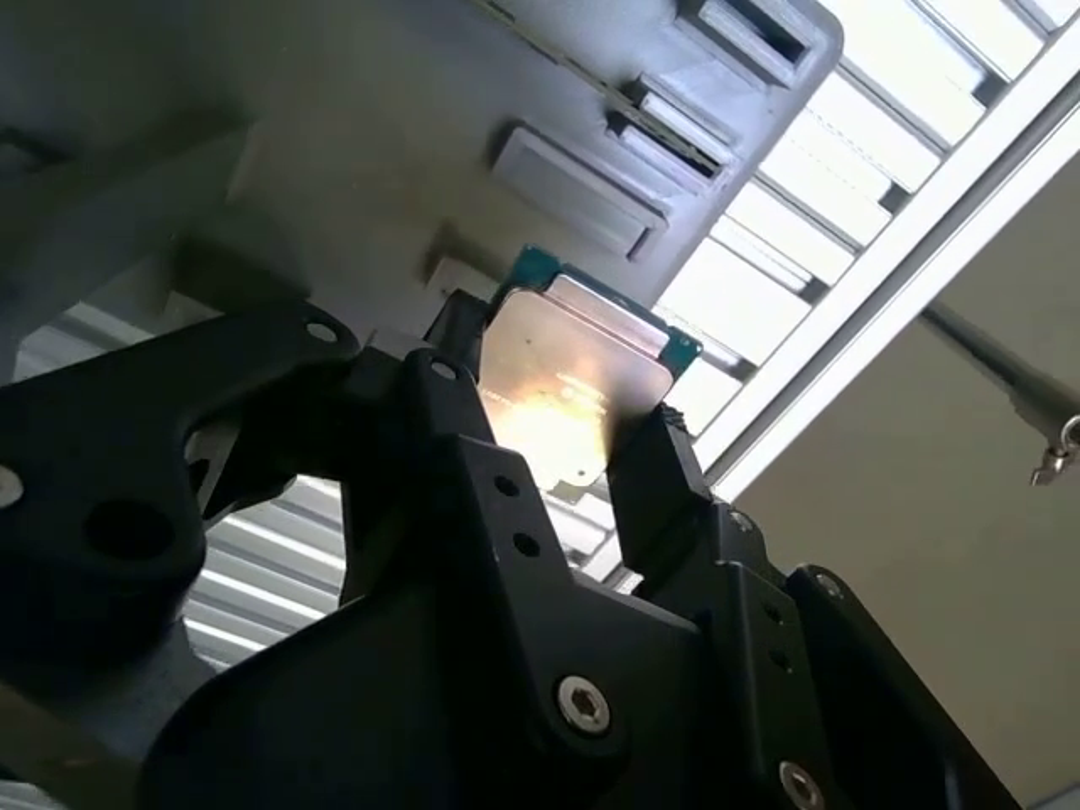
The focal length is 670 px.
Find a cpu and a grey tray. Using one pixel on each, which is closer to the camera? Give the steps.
Cpu: pixel (576, 363), depth ≈ 14.1 cm
Grey tray: pixel (338, 102), depth ≈ 20.4 cm
Compare the depths: 14.1 < 20.4
Answer: cpu
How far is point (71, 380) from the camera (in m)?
0.073
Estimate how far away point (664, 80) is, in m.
0.202
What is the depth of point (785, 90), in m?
0.203
